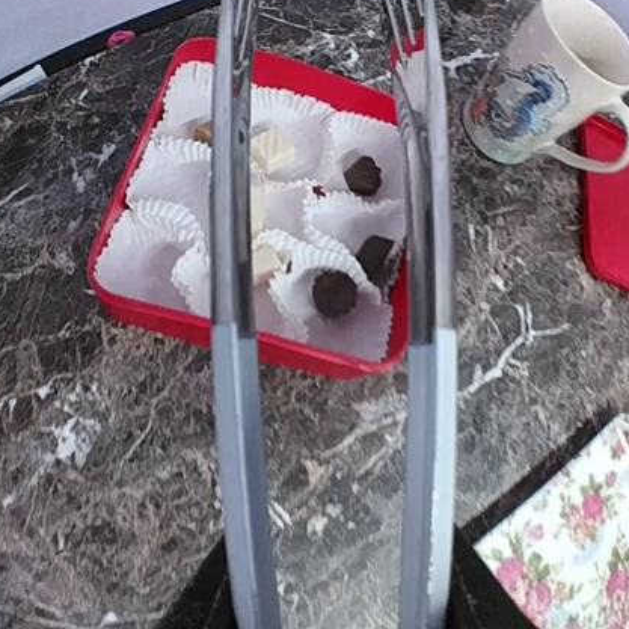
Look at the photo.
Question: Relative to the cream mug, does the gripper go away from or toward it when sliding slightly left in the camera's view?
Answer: Away from

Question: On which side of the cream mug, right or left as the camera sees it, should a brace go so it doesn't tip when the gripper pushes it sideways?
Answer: Right

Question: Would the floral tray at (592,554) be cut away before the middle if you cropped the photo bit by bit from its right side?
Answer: Yes

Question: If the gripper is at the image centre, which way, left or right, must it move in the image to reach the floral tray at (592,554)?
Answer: Right

